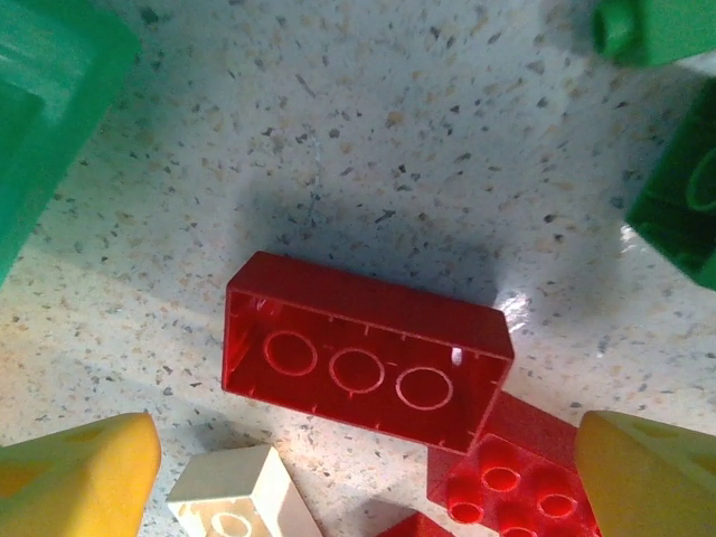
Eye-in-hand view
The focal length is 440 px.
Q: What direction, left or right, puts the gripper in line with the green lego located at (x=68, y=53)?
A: Left, as far as I can tell.
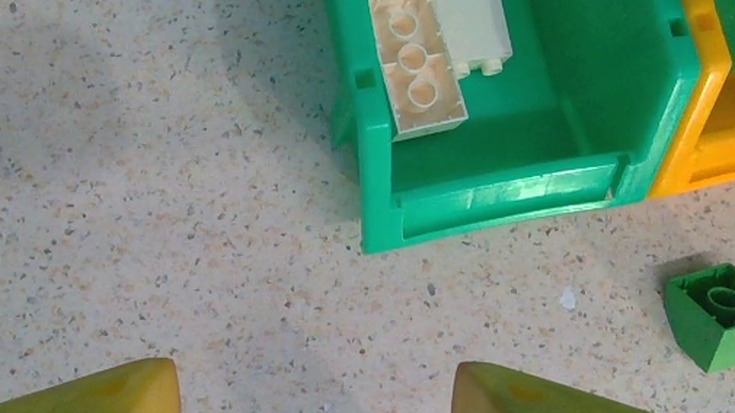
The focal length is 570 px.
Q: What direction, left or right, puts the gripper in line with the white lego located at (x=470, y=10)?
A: Right, as far as I can tell.
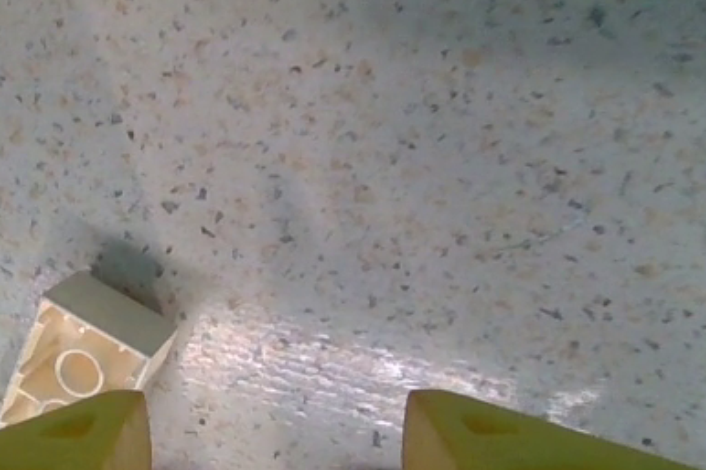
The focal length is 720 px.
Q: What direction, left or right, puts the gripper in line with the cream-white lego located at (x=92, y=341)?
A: Left, as far as I can tell.
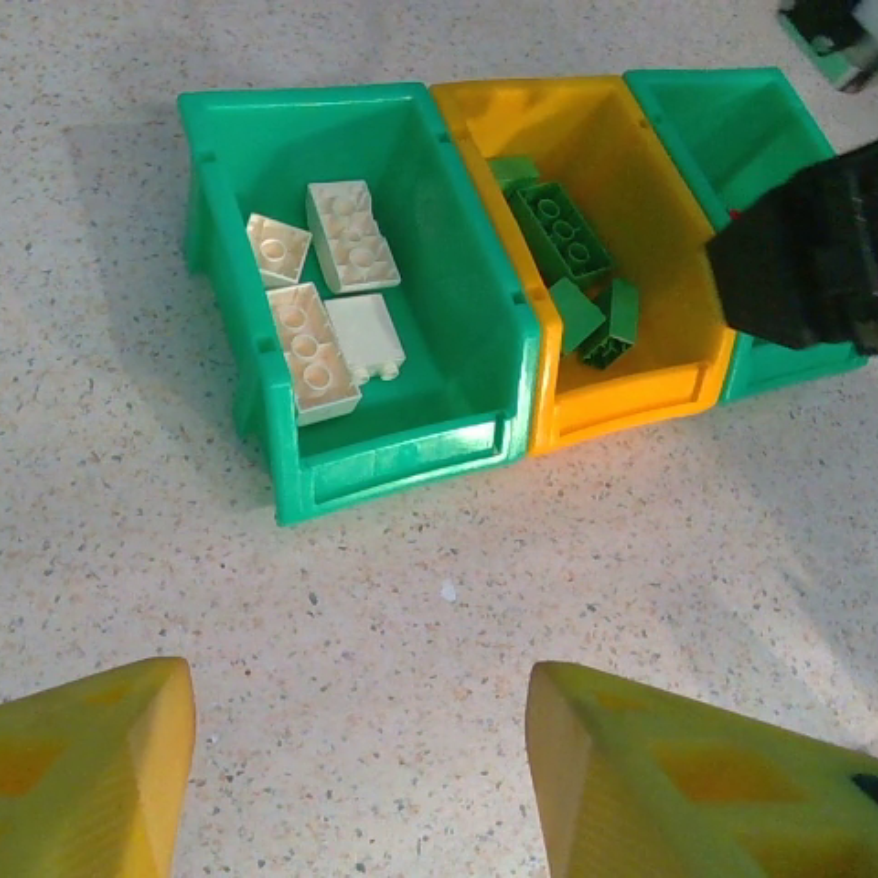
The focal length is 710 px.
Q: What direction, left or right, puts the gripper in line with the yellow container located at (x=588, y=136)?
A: Right, as far as I can tell.
